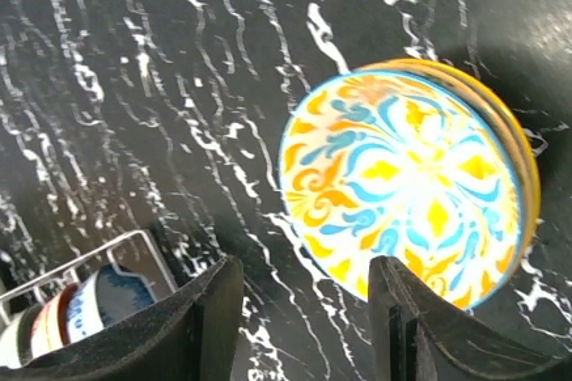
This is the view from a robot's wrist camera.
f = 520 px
- closest to cam between the flowered bowl @ [394, 169] and the rack?
- Pretty sure it's the flowered bowl.
- Teleop here, how wide is the flowered bowl @ [394, 169] so I can set the jaws?
- Just about 11.8 centimeters.
- Between the flowered bowl @ [394, 169] and the rack @ [132, 250], what's the distance?
- Estimated: 34.7 centimeters.
